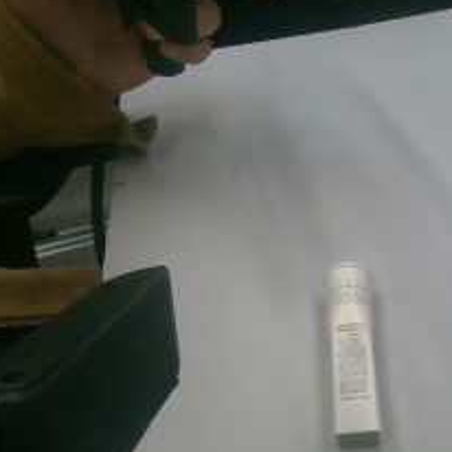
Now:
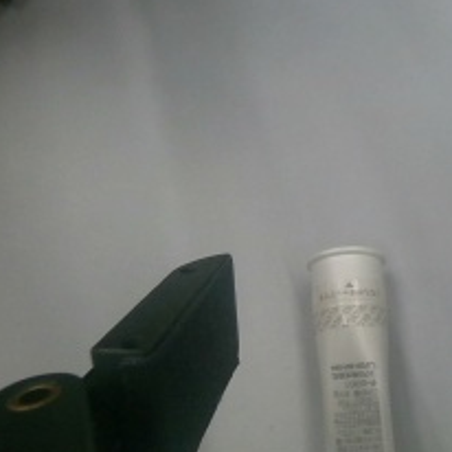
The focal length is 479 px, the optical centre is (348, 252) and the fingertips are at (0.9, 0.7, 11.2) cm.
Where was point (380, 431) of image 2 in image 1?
[366, 359]
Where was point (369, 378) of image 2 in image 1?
[360, 332]
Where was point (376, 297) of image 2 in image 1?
[364, 290]
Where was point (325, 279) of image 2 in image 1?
[335, 280]
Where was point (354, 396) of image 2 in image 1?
[350, 341]
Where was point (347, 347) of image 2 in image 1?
[347, 315]
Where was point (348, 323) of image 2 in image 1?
[348, 301]
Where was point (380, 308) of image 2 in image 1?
[367, 297]
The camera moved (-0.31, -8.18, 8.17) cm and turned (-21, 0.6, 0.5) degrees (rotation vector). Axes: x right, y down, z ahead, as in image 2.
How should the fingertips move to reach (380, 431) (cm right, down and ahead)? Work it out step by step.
Match in image 1: (366, 359)
Lens distortion: small
Without the rotation = (366, 359) rotated by (21, -0.6, -0.5) degrees = (361, 181)
Disparity in y = 181 − 431 = -250 px
Pixels from centre = 181 − 252 = -71 px
Depth = (focal length × move down − pixels from centre × move ahead) / disparity = (479 × (-8.18) − (-71) × 8.17) / (-250) = (-3918.22 − (-580.07)) / (-250) = -3338.15 / (-250) = 13.4 cm
Right of the camera = (x − centre x) × depth / focal length = (380 − 348) × 13.4 / 479 = 0.9 cm
Down from the camera = (y − centre y) × depth / focal length = (431 − 252) × 13.4 / 479 = 5.0 cm
Offset = (right, down, depth) − fingertips = (0.9, 5.0, 13.4) − (0.9, 0.7, 11.2) = (0.0, 4.3, 2.2) cm
Would closing now pinch that exact spot? no
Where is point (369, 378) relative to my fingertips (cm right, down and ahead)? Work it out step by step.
Match in image 1: (360, 332)
Lens distortion: small
Without the rotation = (360, 332) rotated by (21, -0.6, -0.5) degrees = (355, 154)
Disparity in y = 154 − 378 = -224 px
Pixels from centre = 154 − 252 = -98 px
Depth = (focal length × move down − pixels from centre × move ahead) / disparity = (479 × (-8.18) − (-98) × 8.17) / (-224) = (-3918.22 − (-800.66)) / (-224) = -3117.56 / (-224) = 13.9 cm
Right of the camera = (x − centre x) × depth / focal length = (369 − 348) × 13.9 / 479 = 0.6 cm
Down from the camera = (y − centre y) × depth / focal length = (378 − 252) × 13.9 / 479 = 3.7 cm
Offset = (right, down, depth) − fingertips = (0.6, 3.7, 13.9) − (0.9, 0.7, 11.2) = (-0.3, 3.0, 2.7) cm
Would closing now pinch that exact spot? no
